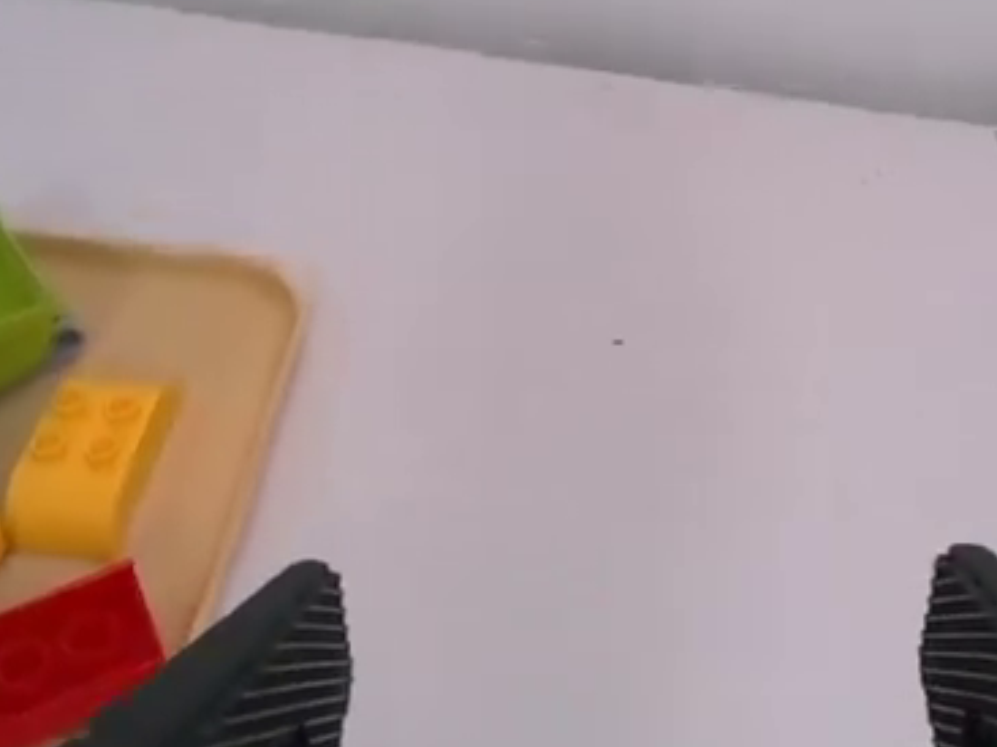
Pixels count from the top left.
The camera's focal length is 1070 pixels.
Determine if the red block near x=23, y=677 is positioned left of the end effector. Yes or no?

Yes

